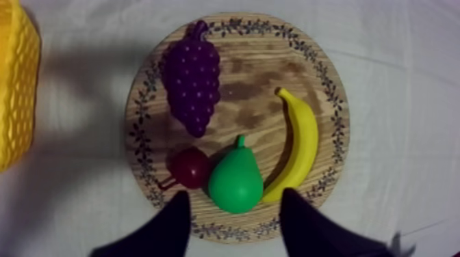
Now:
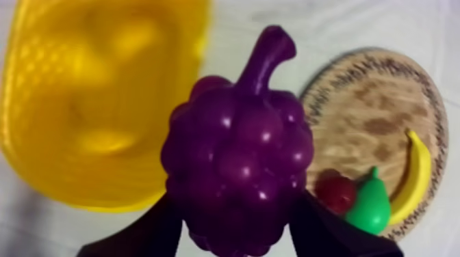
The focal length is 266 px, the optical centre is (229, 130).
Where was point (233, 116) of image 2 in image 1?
moved
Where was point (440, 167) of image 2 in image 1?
[341, 126]
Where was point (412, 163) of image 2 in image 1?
[292, 125]
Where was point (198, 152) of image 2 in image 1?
moved
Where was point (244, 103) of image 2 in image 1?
moved
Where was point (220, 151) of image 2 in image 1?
moved
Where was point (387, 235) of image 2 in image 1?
hidden
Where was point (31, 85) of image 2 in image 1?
out of view
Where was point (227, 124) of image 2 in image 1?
moved
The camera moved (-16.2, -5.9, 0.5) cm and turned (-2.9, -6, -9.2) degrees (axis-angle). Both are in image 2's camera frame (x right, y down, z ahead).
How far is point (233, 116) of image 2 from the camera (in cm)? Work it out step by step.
In image 1: it moved, so can't triangulate
Estimated depth ~ 10.3 cm
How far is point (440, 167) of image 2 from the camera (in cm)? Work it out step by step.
In image 1: (341, 126)
Lens distortion: too large to triangulate
Estimated depth ~ 35.4 cm
